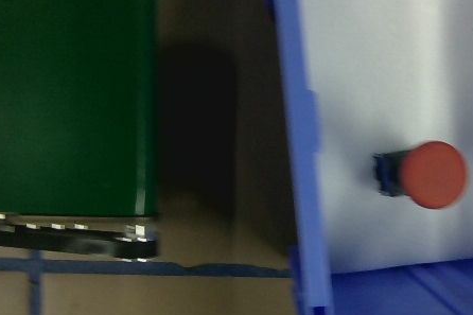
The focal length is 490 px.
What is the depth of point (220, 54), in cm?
37.2
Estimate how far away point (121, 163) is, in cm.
30.1
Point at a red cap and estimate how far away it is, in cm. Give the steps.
Pixel: (434, 173)
Endpoints: (404, 190), (464, 160)
Apparent size = sqrt((464 - 404)^2 + (190 - 160)^2) = 67 px
True size: about 4.1 cm
Depth = focal length * true size / apparent size = 490 * 4.1 / 67 = 30.0 cm
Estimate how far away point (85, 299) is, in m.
0.374
